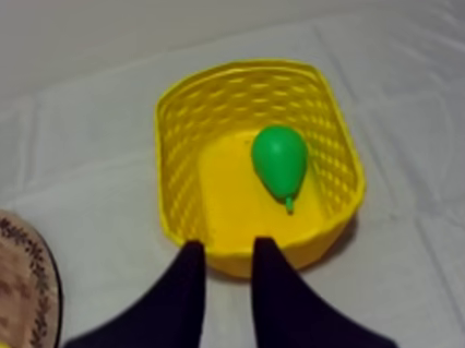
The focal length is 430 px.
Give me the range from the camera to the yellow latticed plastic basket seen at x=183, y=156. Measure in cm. 46.3 cm
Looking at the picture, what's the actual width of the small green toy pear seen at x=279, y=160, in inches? 2.3 in
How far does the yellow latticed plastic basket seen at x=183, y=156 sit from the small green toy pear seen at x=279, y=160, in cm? 10.6 cm
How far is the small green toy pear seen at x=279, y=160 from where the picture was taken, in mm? 436 mm
